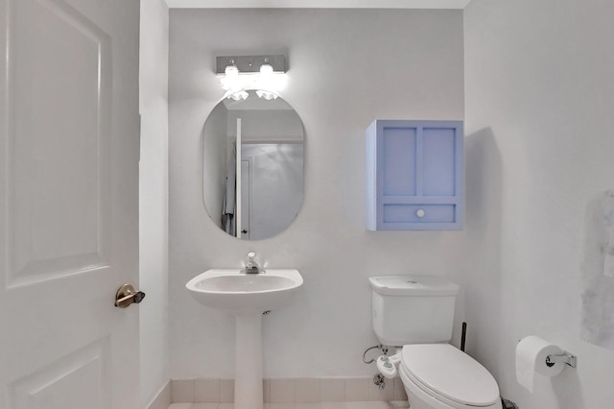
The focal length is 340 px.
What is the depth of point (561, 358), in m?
1.312
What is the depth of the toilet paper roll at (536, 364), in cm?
132.0
